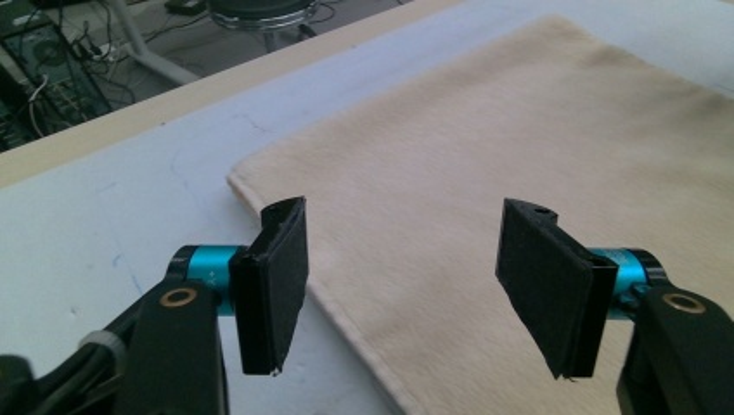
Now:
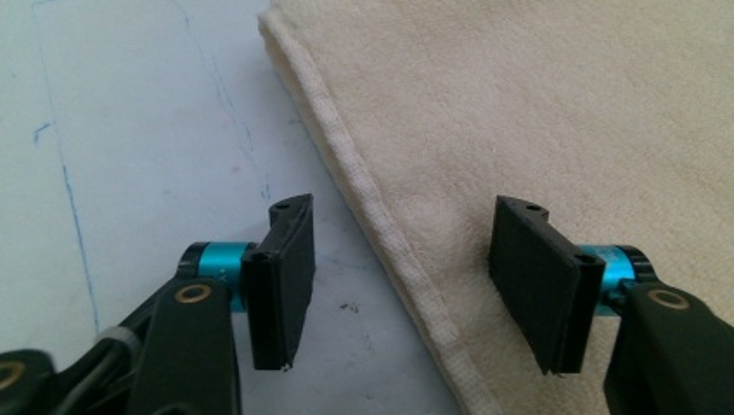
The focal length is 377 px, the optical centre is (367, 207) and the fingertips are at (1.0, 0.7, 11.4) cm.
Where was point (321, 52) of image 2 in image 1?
[259, 188]
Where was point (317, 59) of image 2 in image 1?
[257, 192]
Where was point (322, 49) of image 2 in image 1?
[259, 187]
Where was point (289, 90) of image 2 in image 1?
[248, 211]
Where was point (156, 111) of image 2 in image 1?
[177, 236]
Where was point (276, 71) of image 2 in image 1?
[239, 202]
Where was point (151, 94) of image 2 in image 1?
[172, 228]
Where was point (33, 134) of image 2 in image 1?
[112, 262]
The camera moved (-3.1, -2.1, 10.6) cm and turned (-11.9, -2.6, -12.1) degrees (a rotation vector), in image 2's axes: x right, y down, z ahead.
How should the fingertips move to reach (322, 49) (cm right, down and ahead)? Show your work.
Same point in image 1: (259, 187)
Lens distortion: small
Corrected for the turn = (259, 187) rotated by (11.9, 2.6, 12.1) degrees = (289, 86)
Disparity in y = 86 - 49 = 37 px
Pixels from centre = 86 - 207 = -121 px
Depth = (focal length * move down - pixels from centre * move ahead) / disparity = (377 * (-2.1) - (-121) * 10.6) / 37 = (-791.7 - (-1282.6)) / 37 = 490.9 / 37 = 13.3 cm
Right of the camera = (x - centre x) * depth / focal length = (322 - 367) * 13.3 / 377 = -1.6 cm
Down from the camera = (y - centre y) * depth / focal length = (49 - 207) * 13.3 / 377 = -5.6 cm
From the fingertips = (right, down, depth) - fingertips = (-1.6, -5.6, 13.3) - (1.0, 0.7, 11.4) = (-2.6, -6.3, 1.9) cm
Would the fingertips close on that exact spot? no
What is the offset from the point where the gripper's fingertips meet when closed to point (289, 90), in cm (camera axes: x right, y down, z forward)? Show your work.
Same point in image 1: (248, 211)
Lens distortion: small, but the shift is too small to rely on once the turn is undone
Depth by eye: about 13.0 cm
Right of the camera = (x - centre x) * depth / focal length = (289 - 367) * 13.0 / 377 = -2.7 cm
Down from the camera = (y - centre y) * depth / focal length = (90 - 207) * 13.0 / 377 = -4.0 cm
From the fingertips = (right, down, depth) - fingertips = (-2.7, -4.0, 13.0) - (1.0, 0.7, 11.4) = (-3.7, -4.7, 1.6) cm
Would the fingertips close on that exact spot? no
